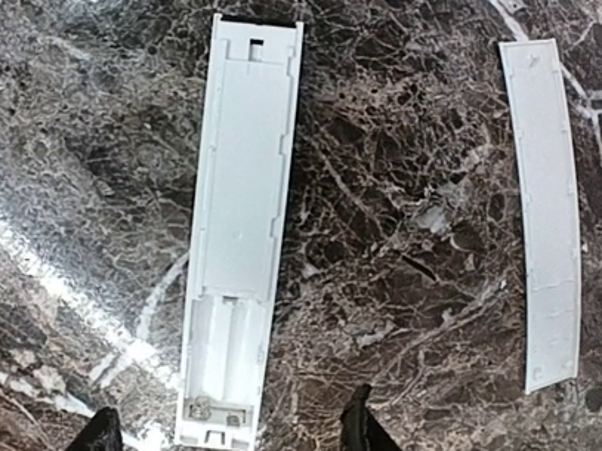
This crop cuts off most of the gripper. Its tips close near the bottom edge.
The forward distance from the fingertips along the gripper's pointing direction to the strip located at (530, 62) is 4.6 inches.
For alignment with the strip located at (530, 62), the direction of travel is right.
